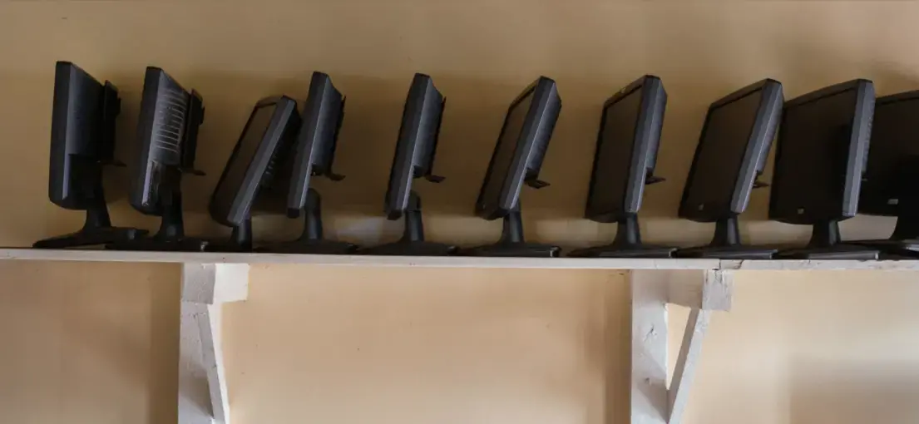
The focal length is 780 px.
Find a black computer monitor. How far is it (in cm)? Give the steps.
Location: (81, 155)
Edges: (78, 67), (86, 245)
Span in the image = sqrt((86 - 78)**2 + (245 - 67)**2) = 178 px
Real span ~ 39.6 cm
Depth = focal length * real span / span in the image = 780 * 39.6 / 178 = 173.5 cm
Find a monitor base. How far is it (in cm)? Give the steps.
Location: (91, 238)
Edges: (32, 244), (146, 231)
Span in the image = sqrt((146 - 32)**2 + (244 - 231)**2) = 115 px
Real span ~ 25.4 cm
Depth = focal length * real span / span in the image = 780 * 25.4 / 115 = 172.3 cm
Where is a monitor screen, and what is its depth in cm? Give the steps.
Location: (817, 156)
Edges: (798, 222), (847, 85)
Span in the image = sqrt((847 - 798)**2 + (222 - 85)**2) = 145 px
Real span ~ 32.4 cm
Depth = focal length * real span / span in the image = 780 * 32.4 / 145 = 174.3 cm
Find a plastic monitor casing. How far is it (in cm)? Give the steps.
Location: (636, 147)
Edges: (606, 220), (653, 76)
Span in the image = sqrt((653 - 606)**2 + (220 - 76)**2) = 151 px
Real span ~ 31.6 cm
Depth = focal length * real span / span in the image = 780 * 31.6 / 151 = 163.2 cm
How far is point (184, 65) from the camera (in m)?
1.929
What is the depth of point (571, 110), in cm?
192.4
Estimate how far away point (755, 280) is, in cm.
192.0
